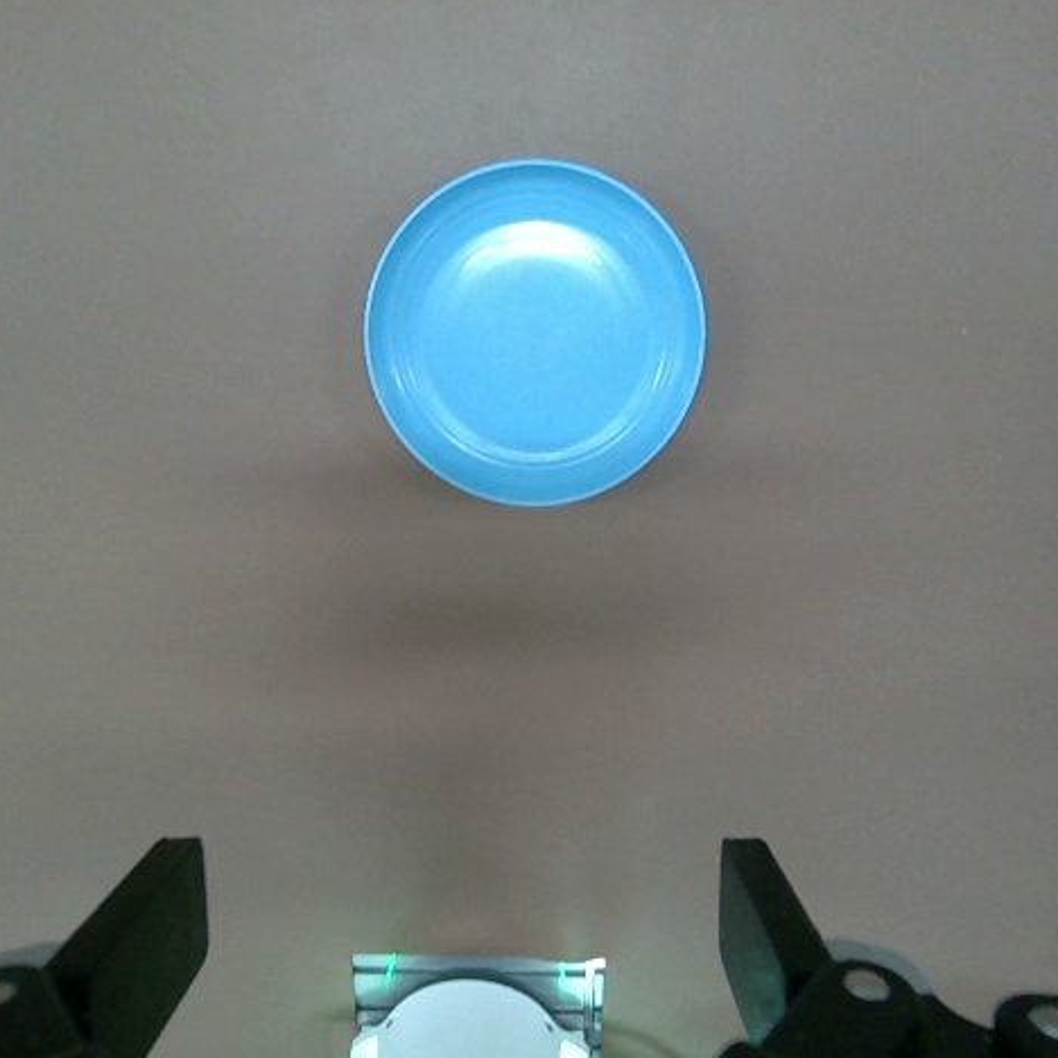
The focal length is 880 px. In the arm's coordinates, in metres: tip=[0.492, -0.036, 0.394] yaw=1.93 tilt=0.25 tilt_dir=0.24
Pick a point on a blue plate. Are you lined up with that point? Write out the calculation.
Blue plate: pixel (536, 306)
Going straight down, the gripper lands at: (520, 417)
Gap right in the image ≈ 0.011 m
Gap up in the image ≈ 0.065 m
Image right, in the arm's axes = (cos(yaw), sin(yaw)) = (cos(1.93), sin(1.93)) = (-0.352, 0.936)
Image up, in the arm's axes = (-sin(yaw), cos(yaw)) = (-0.936, -0.352)
Move = gap right × image right + gap up × image up = 0.011 × (-0.352, 0.936) + 0.065 × (-0.936, -0.352) = (-0.065, -0.013) m
Goal = tip + move = (0.492, -0.036) + (-0.065, -0.013) = (0.427, -0.049) m
Length of the move = √((-0.065)² + (-0.013)²) = 0.066 m
Lined up (within 0.02 m)? 0.066 ≥ 0.02, so no
